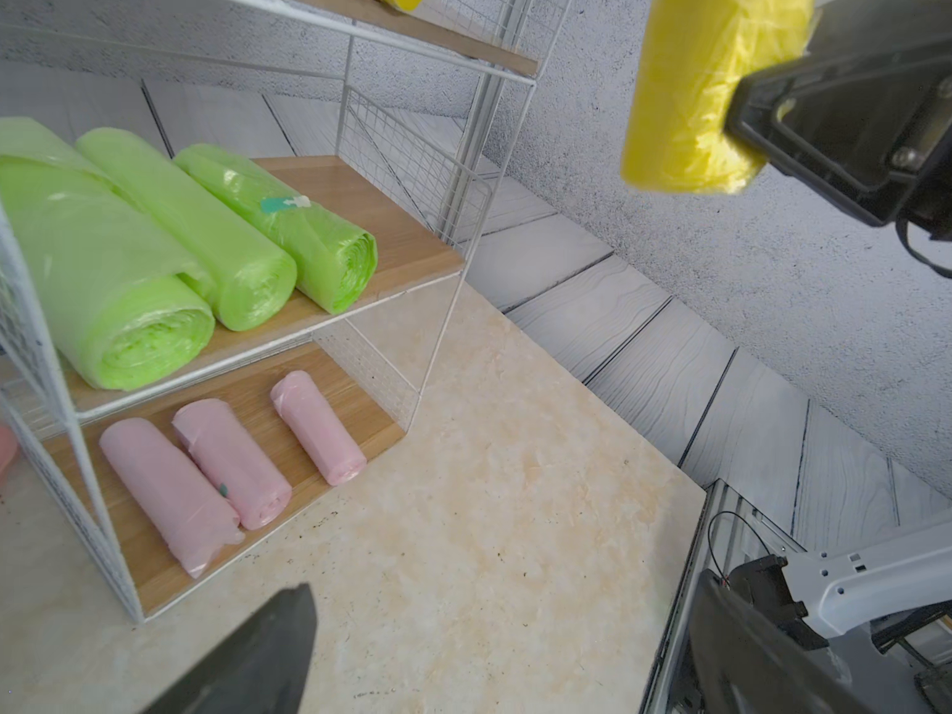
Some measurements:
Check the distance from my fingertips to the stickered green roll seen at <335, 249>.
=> 216 mm
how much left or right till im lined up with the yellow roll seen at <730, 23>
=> Right: 76 mm
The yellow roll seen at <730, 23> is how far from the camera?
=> 132 mm
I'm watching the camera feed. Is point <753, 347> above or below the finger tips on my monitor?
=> Above
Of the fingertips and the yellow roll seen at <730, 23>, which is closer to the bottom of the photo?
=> The fingertips
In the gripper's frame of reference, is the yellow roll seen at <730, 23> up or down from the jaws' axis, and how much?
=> Up: 119 mm
